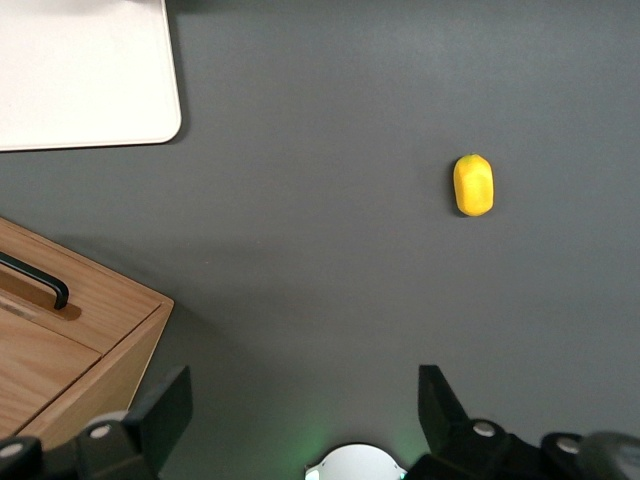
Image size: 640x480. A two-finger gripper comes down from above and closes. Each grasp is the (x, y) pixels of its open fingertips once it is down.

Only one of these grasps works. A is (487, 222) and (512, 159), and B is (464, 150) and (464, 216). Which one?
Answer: B

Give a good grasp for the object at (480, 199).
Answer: [[443, 191], [495, 178]]

